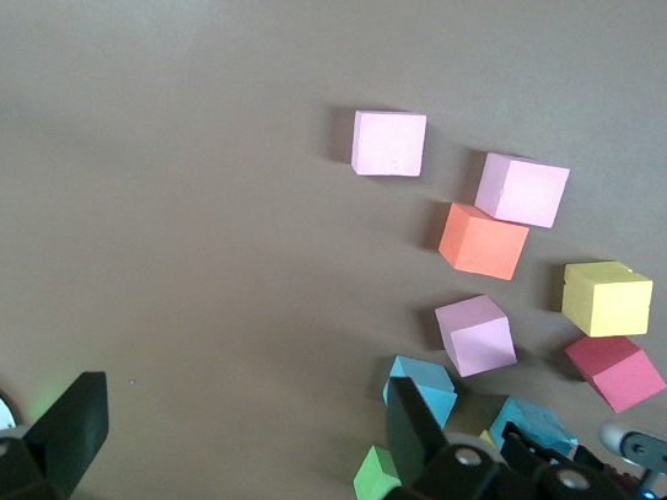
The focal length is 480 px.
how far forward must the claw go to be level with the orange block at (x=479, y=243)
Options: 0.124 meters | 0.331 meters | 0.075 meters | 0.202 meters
0.331 meters

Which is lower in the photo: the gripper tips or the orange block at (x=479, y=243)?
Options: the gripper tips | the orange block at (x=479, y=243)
the gripper tips

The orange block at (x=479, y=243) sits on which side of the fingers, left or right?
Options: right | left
right

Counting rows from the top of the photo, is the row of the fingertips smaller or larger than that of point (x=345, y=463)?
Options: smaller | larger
smaller

